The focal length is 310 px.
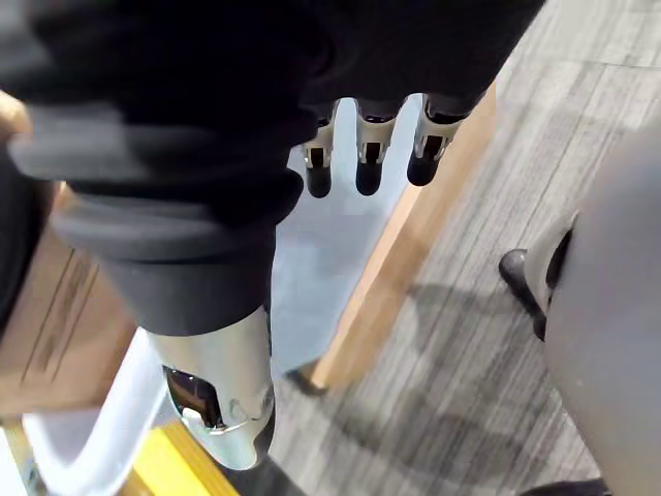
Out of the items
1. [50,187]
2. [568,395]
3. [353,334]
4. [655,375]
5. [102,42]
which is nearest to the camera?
[102,42]

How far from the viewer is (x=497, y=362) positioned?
1.682ft

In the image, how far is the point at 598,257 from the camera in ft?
0.496

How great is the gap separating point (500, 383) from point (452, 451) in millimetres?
137

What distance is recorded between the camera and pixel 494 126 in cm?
58.8

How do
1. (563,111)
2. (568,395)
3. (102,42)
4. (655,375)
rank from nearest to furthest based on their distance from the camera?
(102,42), (655,375), (568,395), (563,111)

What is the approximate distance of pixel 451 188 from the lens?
553 mm

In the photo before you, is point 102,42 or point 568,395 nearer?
point 102,42

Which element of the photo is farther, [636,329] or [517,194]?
[517,194]

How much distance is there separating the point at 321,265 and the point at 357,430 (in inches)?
16.83

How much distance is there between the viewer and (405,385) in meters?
0.572

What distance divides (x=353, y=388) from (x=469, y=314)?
0.260m

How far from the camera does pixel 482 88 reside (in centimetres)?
7.9

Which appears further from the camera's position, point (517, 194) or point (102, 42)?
point (517, 194)

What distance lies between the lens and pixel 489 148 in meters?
0.585

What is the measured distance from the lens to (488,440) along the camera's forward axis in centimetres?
49.8

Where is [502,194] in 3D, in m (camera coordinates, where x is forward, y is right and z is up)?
(0.557, 0.320, 0.113)

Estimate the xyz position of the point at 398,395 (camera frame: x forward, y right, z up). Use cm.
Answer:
(57.5, 14.0, -25.1)

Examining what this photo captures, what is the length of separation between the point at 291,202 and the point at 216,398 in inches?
1.87

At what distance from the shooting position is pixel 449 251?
0.581 metres

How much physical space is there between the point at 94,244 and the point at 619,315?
0.189 meters

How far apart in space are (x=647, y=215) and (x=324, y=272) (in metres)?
0.250

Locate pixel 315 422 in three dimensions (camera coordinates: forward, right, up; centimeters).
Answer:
(64.3, -1.3, -33.6)
